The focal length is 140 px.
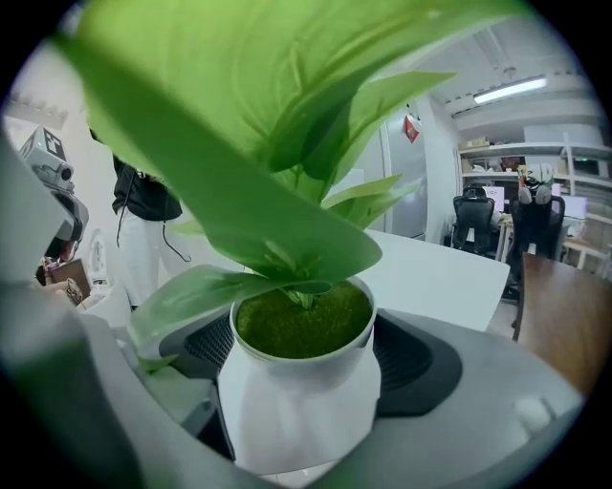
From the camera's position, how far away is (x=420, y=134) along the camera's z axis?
702 mm

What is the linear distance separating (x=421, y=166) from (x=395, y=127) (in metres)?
0.337

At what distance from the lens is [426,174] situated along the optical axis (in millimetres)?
794

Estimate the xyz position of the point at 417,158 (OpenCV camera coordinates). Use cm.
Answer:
(73.0, -53.9, 72.3)

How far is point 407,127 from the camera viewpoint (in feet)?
2.100

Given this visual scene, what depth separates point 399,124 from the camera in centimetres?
61.9

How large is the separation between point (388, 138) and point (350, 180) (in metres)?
0.479

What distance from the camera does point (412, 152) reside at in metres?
0.695

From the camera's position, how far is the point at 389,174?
2.136 ft

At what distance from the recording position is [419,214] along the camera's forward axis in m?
0.820

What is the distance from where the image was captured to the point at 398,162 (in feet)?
2.148

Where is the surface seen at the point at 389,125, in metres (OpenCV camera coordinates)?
(0.461, -0.628, 0.595)

